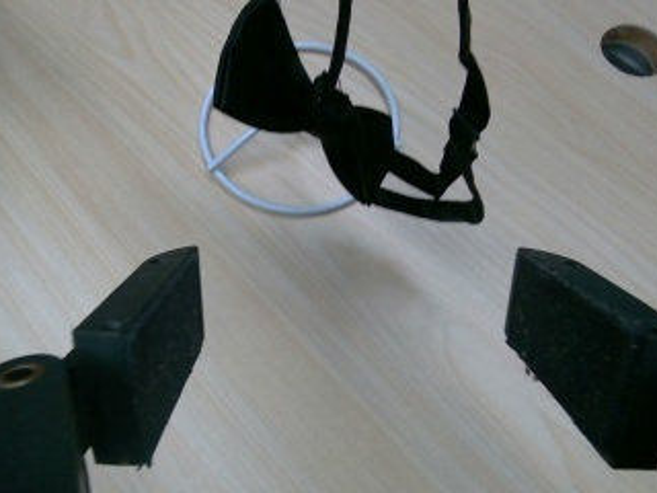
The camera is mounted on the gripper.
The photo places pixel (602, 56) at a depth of 33.1 cm.
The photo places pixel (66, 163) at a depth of 29.0 cm.
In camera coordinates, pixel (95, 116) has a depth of 30.2 cm.
